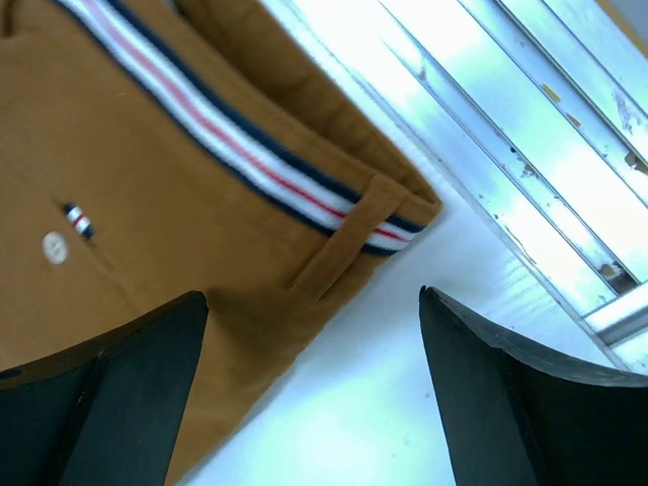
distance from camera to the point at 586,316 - 166 mm
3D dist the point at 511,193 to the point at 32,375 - 162 mm
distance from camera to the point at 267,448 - 247 mm
